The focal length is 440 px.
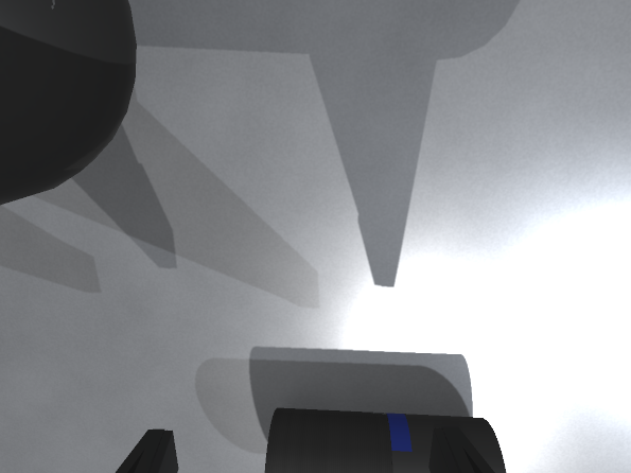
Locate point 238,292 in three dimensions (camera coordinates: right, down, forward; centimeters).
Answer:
(-2.3, 1.7, 13.1)

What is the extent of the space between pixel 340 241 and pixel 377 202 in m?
0.015

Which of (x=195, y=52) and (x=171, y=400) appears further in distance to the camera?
(x=171, y=400)

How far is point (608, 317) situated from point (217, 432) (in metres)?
0.123

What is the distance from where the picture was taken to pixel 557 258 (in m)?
0.122

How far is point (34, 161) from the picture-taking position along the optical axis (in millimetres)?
76

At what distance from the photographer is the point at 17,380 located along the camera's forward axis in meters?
0.146

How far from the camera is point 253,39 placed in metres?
0.110

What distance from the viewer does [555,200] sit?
11.8 centimetres

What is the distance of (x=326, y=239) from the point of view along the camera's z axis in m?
0.125

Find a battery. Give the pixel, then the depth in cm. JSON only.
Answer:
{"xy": [363, 452], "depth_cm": 11.6}

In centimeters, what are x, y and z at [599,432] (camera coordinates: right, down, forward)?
(8.6, 5.9, 13.7)

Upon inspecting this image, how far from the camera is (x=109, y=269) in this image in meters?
0.132

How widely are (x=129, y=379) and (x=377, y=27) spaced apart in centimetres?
12.8

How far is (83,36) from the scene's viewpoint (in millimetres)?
72

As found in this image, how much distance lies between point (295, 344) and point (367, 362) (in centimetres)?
2.3
